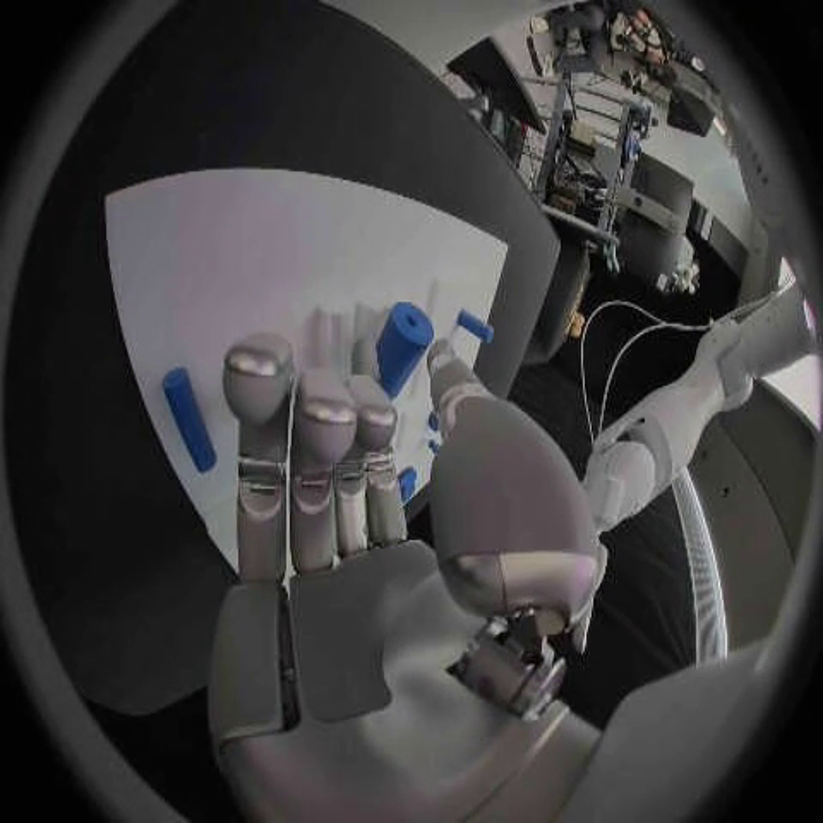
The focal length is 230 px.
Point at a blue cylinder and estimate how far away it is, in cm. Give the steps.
Position in the image: (407, 333)
Opposite edges: (378, 336), (418, 361)
Size in the image = √((418 - 378)² + (361 - 336)²) = 47 px
Real size ≈ 3.1 cm
Distance from the camera = focal length · real size / size in the image = 230 · 3.1 / 47 = 15.2 cm
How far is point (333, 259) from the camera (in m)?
0.128
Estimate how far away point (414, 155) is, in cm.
12.6
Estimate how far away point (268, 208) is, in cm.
8.7
